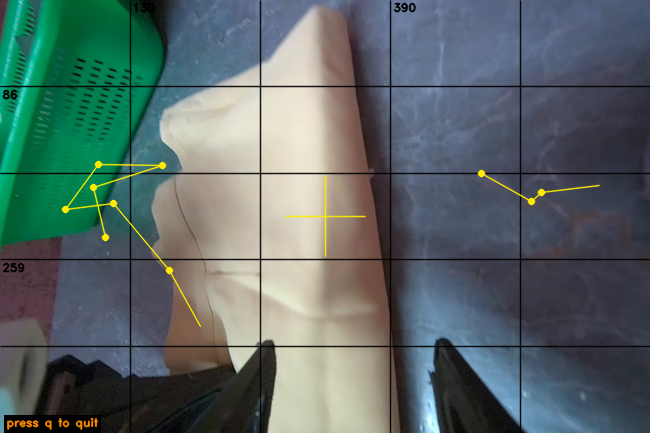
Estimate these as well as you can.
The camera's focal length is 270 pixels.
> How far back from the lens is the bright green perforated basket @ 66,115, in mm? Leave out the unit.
274
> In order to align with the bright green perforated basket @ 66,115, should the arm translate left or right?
left
